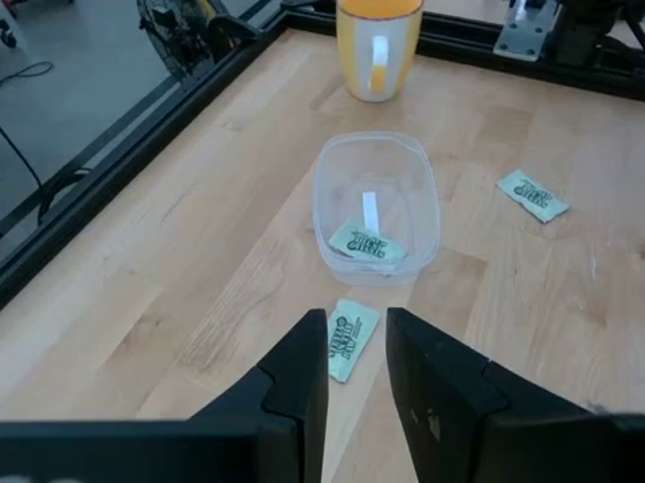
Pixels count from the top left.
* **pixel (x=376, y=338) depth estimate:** 12.7 inches
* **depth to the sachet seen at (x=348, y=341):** 12.6 inches
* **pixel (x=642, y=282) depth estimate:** 13.6 inches
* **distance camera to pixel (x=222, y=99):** 20.1 inches
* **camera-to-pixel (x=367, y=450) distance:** 10.9 inches
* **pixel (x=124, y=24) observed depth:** 92.5 inches
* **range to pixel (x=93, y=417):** 11.5 inches
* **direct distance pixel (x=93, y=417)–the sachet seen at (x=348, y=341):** 7.3 inches
